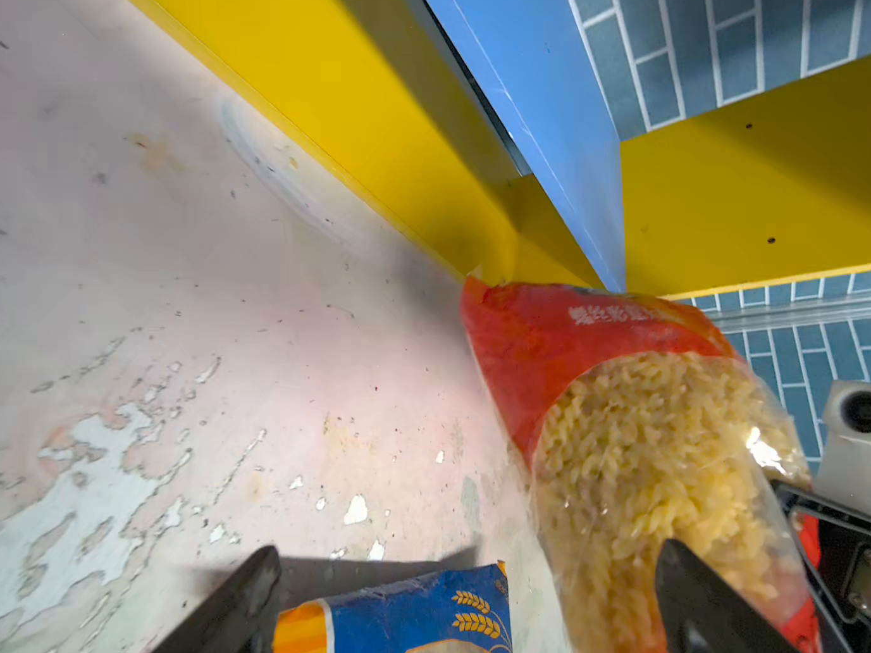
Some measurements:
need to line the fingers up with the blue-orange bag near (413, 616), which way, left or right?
Left, I think.

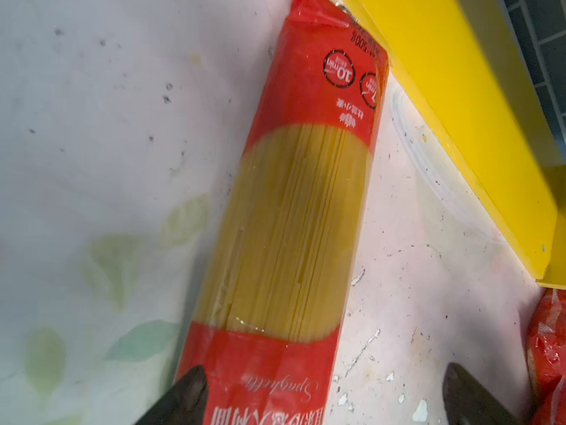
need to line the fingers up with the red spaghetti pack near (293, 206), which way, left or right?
Left, I think.

